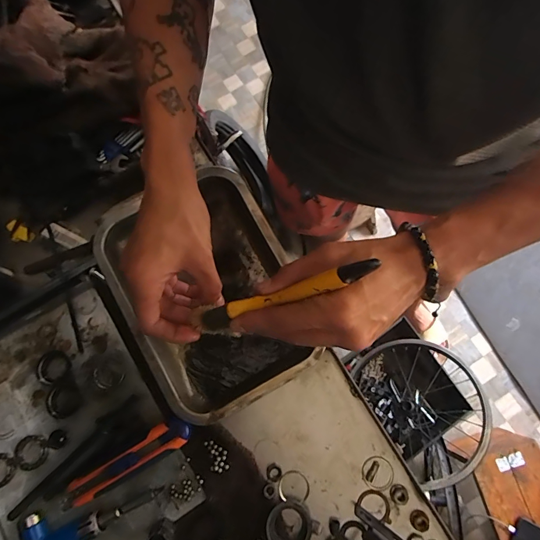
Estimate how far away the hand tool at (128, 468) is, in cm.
39.8
